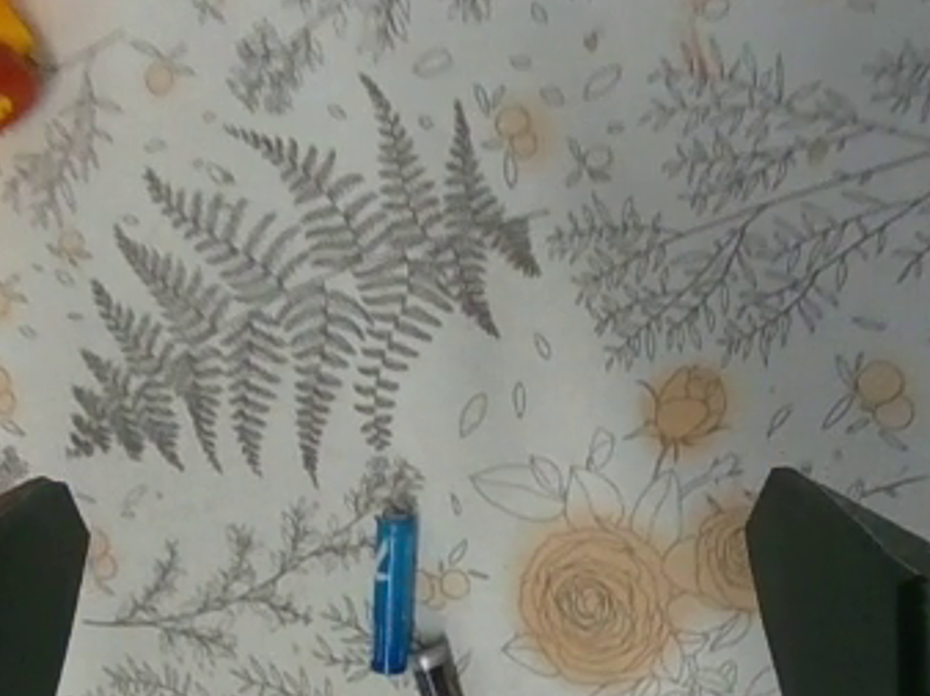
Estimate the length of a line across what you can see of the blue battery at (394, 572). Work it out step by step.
Actual size ≈ 4.6 cm
Opposite edges: (390, 673), (398, 500)
Apparent size = √((398 − 390)² + (673 − 500)²) = 173 px
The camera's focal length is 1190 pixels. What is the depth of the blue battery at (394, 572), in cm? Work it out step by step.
Depth = focal length × actual size / apparent size = 1190 × 4.6 / 173 = 31.6 cm
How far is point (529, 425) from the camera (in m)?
0.31
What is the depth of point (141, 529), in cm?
35.3
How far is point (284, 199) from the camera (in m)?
0.33
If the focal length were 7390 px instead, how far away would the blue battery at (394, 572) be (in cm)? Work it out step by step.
Depth = focal length × actual size / apparent size = 7390 × 4.6 / 173 = 196.5 cm
